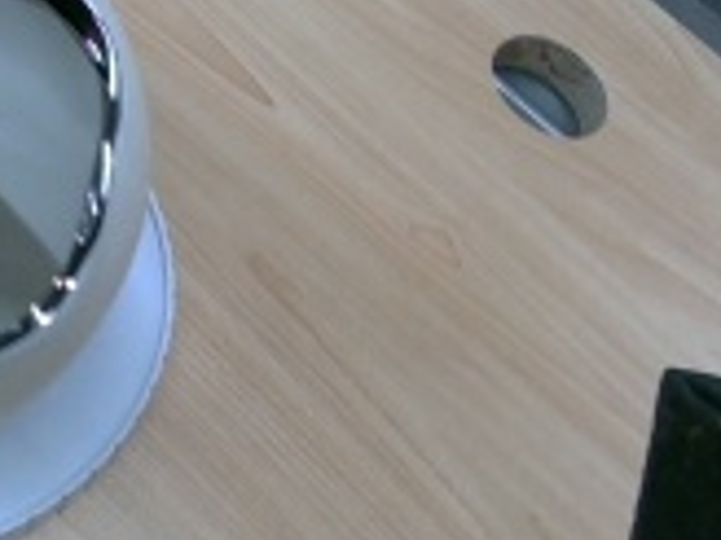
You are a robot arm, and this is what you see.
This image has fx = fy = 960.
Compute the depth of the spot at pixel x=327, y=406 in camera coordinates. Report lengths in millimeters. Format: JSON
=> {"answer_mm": 288}
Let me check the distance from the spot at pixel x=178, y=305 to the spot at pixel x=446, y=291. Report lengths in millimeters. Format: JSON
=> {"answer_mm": 92}
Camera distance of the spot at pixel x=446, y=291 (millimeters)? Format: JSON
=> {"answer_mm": 328}
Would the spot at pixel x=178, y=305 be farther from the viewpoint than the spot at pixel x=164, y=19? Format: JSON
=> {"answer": false}
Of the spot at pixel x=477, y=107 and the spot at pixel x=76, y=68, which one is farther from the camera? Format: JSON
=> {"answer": "spot at pixel x=477, y=107"}
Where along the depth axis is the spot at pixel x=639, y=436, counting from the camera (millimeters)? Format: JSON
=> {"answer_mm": 331}
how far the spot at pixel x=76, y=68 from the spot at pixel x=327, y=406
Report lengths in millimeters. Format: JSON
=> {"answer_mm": 141}
